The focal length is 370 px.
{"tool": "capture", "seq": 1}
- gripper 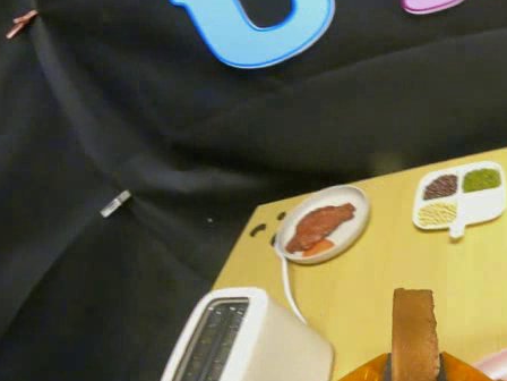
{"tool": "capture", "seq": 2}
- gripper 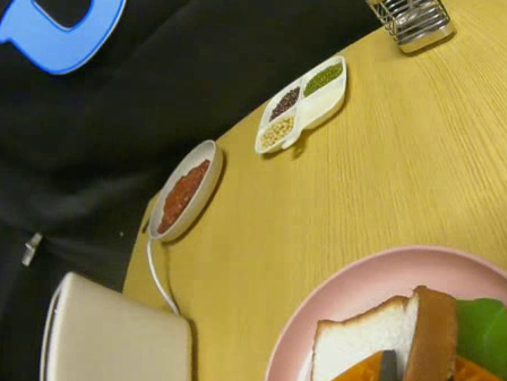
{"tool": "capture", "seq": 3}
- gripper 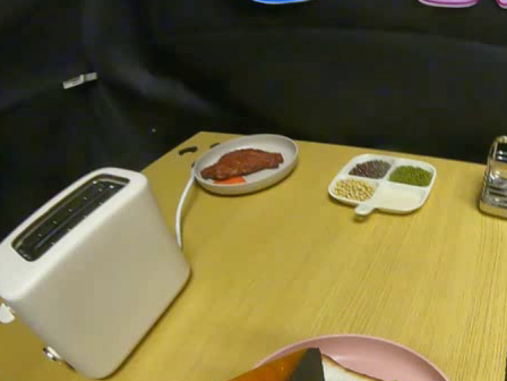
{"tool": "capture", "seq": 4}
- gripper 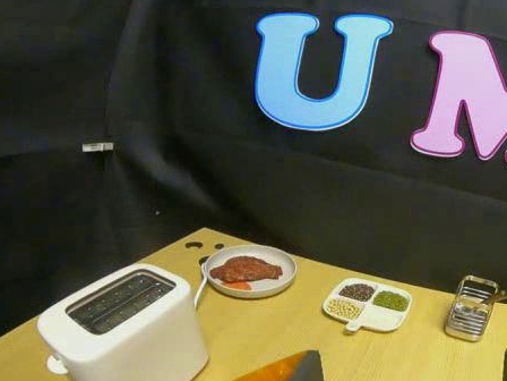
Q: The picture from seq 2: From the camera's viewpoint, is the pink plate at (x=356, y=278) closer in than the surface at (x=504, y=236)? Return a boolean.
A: False
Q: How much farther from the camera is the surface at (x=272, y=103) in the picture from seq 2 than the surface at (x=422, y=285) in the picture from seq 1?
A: 5.2 inches
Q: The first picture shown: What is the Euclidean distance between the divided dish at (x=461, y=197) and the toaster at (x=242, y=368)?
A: 17.7 inches
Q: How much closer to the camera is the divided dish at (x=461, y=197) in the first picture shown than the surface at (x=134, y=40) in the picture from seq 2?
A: 4.3 inches
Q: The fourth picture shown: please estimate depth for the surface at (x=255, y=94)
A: 35.4 inches
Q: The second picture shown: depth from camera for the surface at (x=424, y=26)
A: 14.0 inches
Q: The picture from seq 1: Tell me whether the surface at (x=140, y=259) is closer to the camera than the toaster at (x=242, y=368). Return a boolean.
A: False
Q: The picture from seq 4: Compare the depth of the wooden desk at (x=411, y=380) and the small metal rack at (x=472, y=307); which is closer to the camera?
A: The wooden desk
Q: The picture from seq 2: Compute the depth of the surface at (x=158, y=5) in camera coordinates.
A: 22.9 inches
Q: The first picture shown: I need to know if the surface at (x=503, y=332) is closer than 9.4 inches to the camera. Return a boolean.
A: False
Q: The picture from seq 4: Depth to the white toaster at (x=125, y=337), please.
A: 14.9 inches
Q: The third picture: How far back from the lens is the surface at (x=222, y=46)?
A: 32.1 inches
